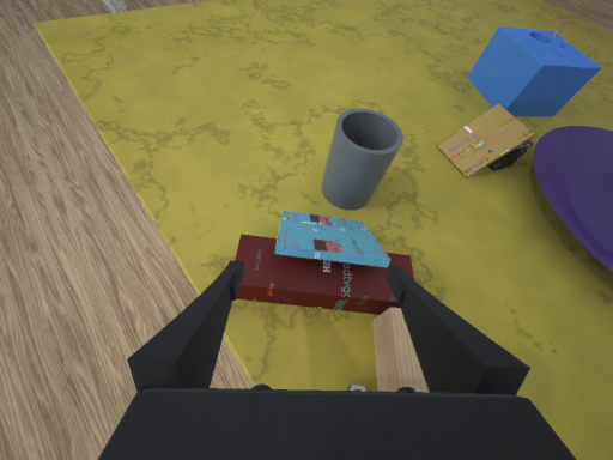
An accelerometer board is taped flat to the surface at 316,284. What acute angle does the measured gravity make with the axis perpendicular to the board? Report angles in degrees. 0
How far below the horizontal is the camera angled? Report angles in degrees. 57
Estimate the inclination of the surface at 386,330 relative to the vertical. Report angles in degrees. 0
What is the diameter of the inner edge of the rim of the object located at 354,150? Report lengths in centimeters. 4.3
